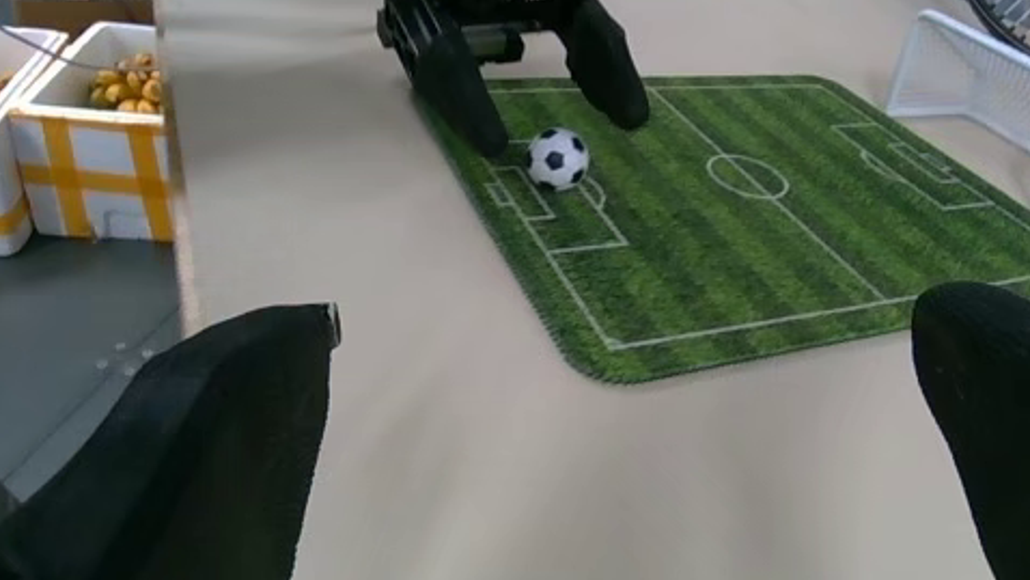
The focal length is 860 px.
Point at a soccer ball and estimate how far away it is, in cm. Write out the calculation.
Pixel: (557, 158)
Edges: (526, 160), (589, 160)
Size in the image = 589 - 526 = 63 px
Actual size ≈ 2.3 cm
Depth = focal length × actual size / size in the image = 860 × 2.3 / 63 = 31.4 cm
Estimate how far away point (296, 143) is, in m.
0.315
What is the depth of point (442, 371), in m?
0.224
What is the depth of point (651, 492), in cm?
19.9
